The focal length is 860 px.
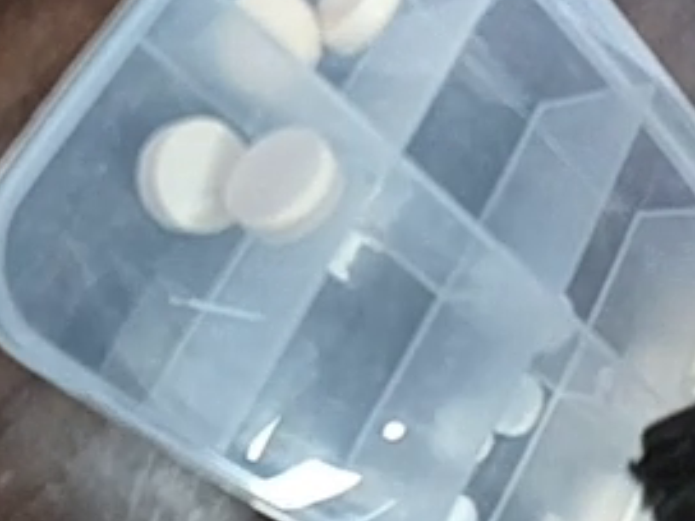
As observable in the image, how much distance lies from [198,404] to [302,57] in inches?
1.50

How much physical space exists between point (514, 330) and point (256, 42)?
4.7 cm

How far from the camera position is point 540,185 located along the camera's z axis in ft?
0.360

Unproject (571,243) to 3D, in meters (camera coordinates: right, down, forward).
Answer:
(0.030, -0.002, 0.112)

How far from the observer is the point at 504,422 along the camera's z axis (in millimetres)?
103

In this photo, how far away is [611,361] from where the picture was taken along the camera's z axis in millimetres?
115

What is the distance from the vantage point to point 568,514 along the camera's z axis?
106 millimetres

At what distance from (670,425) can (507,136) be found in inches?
1.66

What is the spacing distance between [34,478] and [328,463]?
0.101 ft

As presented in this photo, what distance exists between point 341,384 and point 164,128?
3.3 centimetres

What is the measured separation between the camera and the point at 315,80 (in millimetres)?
89

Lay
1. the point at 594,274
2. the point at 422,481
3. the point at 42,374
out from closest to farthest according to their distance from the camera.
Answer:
1. the point at 42,374
2. the point at 422,481
3. the point at 594,274

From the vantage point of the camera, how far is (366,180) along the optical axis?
93 mm

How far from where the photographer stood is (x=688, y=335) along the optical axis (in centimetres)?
12.3

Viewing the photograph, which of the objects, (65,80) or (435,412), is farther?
(435,412)

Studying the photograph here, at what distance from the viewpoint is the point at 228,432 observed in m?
0.085

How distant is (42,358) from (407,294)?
4.2cm

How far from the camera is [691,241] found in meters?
0.122

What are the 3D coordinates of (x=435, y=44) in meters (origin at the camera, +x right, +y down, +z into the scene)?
(0.010, -0.025, 0.099)

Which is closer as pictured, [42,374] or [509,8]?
[42,374]

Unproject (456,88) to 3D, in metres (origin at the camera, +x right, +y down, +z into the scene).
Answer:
(0.013, -0.021, 0.104)

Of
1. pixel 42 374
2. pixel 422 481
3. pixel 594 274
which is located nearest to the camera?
pixel 42 374

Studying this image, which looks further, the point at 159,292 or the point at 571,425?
the point at 571,425
